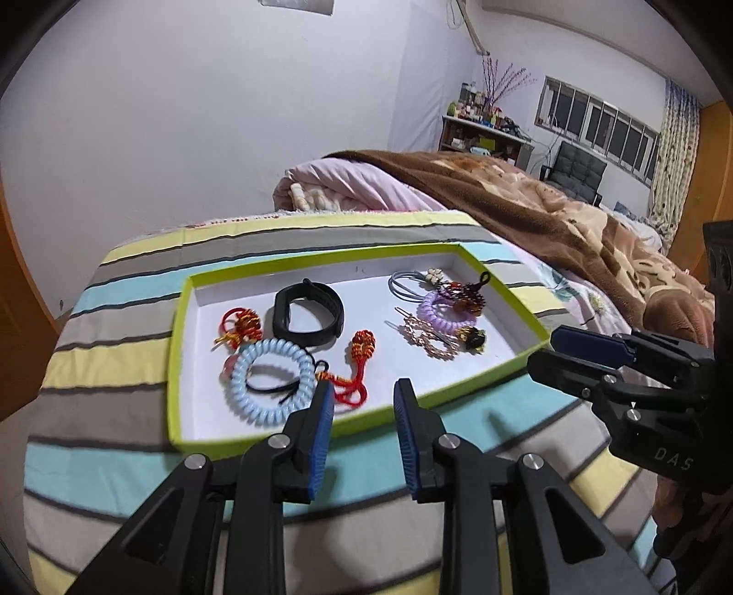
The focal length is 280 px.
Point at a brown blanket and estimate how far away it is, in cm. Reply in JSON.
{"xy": [568, 234], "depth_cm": 57.4}
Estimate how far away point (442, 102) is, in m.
1.726
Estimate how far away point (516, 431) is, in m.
0.169
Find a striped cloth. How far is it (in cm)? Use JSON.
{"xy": [337, 544], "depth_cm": 11.1}
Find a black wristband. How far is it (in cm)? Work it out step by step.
Pixel: (316, 292)
Edge pixels: (273, 309), (343, 317)
Span in the image = sqrt((343 - 273)^2 + (317 - 309)^2) = 70 px
True span: about 5.3 cm
Depth = focal length * true span / span in the image = 280 * 5.3 / 70 = 21.2 cm
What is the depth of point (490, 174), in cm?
82.3
